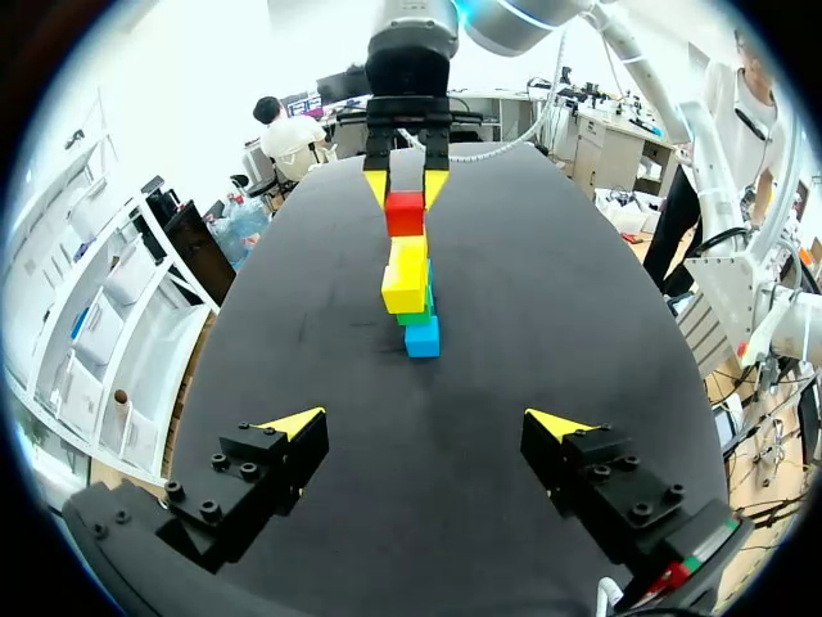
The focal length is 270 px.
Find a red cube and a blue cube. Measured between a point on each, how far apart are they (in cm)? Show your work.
Red cube: pixel (403, 205), depth ≈ 20.5 cm
Blue cube: pixel (420, 337), depth ≈ 24.8 cm
Difference in the image plane ≈ 11.0 cm
Depth difference = 24.8 − 20.5 = 4.3 cm
Straight-line distance = √(difference in the image plane² + depth difference²) = √(11.0² + 4.3²) = 11.8 cm
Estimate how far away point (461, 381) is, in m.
0.249
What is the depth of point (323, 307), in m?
0.328
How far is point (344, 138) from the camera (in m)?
2.314
